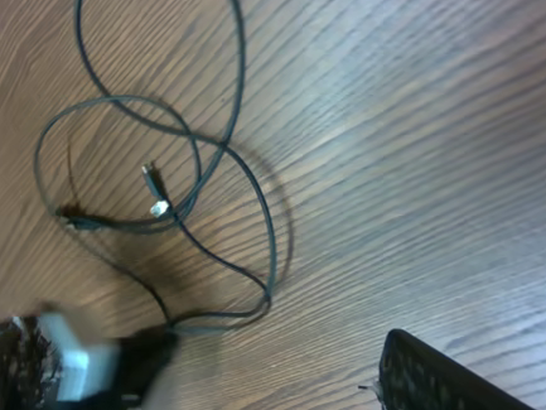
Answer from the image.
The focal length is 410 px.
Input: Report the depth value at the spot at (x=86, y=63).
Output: 322 millimeters.
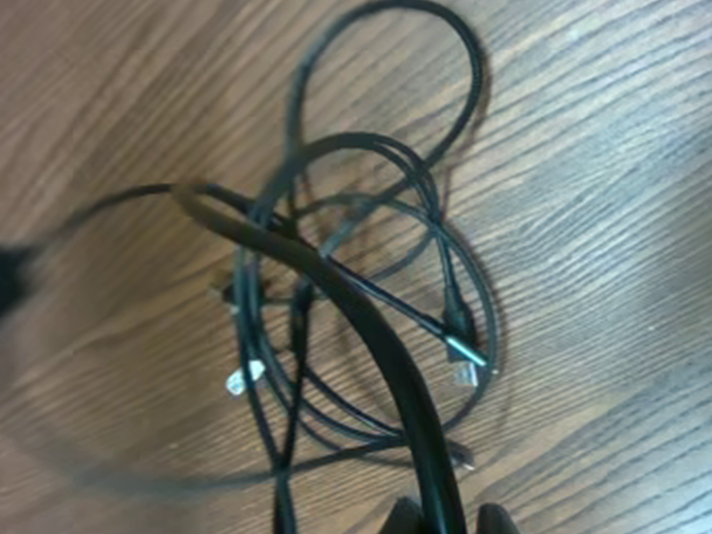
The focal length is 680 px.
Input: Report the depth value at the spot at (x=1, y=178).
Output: 447 millimeters.
